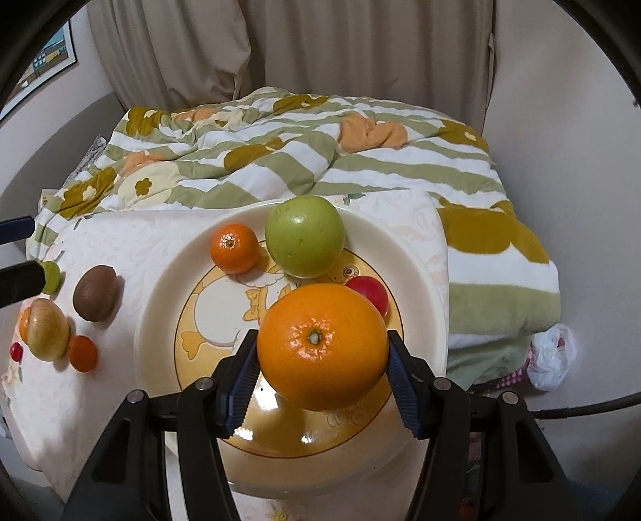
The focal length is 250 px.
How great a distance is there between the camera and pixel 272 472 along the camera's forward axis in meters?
0.10

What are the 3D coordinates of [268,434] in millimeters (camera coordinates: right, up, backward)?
(-32, -97, -123)

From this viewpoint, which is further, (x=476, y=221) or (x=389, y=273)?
(x=476, y=221)

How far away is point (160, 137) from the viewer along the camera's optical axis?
0.72m

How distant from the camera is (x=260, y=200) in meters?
0.47

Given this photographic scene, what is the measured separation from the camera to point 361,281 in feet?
0.50

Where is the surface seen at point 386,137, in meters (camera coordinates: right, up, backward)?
(0.190, 0.399, -0.627)

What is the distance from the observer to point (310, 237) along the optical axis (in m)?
0.15

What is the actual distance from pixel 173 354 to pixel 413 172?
24.07 inches

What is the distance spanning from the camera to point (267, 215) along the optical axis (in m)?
0.19

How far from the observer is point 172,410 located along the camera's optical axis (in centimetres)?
6.2

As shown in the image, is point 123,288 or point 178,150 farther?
point 178,150

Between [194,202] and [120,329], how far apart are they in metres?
0.45

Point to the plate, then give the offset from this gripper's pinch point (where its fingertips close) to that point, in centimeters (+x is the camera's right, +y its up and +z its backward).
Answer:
[425,281], offset (6.2, 3.2, -1.3)

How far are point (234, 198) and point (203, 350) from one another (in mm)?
368

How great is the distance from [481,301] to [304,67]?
1.27 m

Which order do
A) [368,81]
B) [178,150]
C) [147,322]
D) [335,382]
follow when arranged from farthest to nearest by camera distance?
[368,81], [178,150], [147,322], [335,382]

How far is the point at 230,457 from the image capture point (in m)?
0.10
